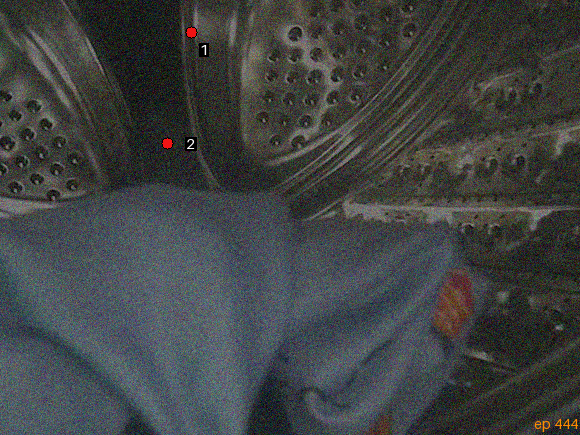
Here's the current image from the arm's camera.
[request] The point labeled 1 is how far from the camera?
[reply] approx. 33.4 centimeters
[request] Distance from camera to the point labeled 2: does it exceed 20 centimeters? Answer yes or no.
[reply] yes
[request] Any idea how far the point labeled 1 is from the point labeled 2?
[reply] approx. 7.0 centimeters
